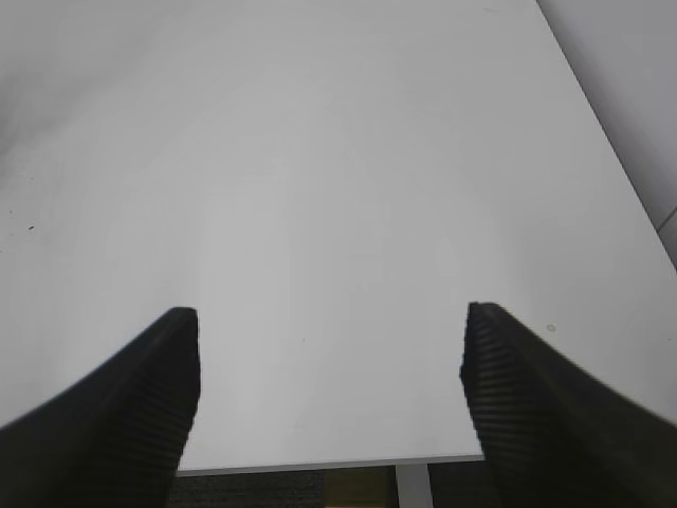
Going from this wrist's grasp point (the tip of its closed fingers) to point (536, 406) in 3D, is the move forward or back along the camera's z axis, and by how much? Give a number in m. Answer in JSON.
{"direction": "back", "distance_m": 0.036}

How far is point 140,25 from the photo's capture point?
57.5 cm

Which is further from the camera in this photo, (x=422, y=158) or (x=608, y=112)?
(x=608, y=112)

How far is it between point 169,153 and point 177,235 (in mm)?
92

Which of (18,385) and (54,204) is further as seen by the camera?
(54,204)

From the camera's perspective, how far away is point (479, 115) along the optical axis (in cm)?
51.2

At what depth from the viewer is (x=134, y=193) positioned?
437 millimetres

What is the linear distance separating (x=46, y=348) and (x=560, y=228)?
0.399 meters

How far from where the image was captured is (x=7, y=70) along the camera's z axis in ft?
1.720

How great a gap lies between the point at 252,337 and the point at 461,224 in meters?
0.193

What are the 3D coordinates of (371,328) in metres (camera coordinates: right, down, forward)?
(0.022, 0.068, 0.373)

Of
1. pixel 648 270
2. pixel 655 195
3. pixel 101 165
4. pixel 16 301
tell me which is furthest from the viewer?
pixel 655 195

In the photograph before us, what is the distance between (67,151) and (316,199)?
226 mm

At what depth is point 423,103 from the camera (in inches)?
20.42

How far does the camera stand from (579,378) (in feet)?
0.282

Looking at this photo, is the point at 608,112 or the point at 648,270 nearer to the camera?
the point at 648,270

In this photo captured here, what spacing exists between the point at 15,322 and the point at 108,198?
0.389 ft

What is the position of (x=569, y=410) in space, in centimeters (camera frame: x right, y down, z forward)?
(3.4, 2.6, 7.7)

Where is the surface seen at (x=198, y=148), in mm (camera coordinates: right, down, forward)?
(-129, -78, 470)

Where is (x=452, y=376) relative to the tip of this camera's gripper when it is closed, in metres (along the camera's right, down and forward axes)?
(0.077, 0.071, 0.234)

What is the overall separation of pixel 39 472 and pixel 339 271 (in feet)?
1.114

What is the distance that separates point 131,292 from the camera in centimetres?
38.3

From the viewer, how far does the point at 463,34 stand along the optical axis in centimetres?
59.2

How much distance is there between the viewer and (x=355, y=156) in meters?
0.473

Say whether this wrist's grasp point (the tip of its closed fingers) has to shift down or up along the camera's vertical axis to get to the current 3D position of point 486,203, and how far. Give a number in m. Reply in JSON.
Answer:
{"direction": "up", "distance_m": 0.052}

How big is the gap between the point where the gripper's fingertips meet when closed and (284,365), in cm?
24.5

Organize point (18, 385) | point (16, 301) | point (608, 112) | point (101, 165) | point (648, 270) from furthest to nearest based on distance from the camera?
point (608, 112), point (101, 165), point (648, 270), point (16, 301), point (18, 385)
